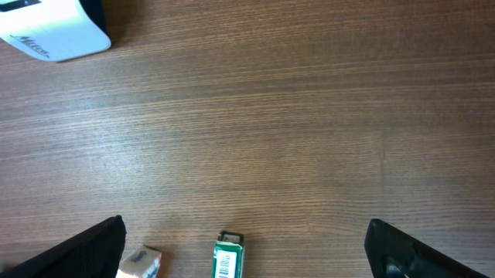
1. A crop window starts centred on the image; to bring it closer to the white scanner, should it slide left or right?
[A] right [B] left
B
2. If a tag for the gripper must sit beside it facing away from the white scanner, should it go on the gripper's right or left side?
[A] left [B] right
B
